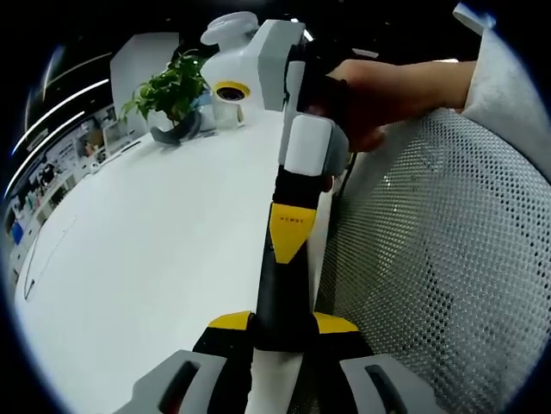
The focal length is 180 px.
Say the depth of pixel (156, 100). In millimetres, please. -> It's roughly 376 millimetres from the lens.
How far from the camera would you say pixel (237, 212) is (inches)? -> Roughly 8.4 inches.
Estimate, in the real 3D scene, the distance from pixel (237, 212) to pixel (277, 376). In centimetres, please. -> I get 17.6 centimetres.
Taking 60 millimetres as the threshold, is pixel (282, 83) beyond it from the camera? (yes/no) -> yes
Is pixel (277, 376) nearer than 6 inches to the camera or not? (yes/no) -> yes
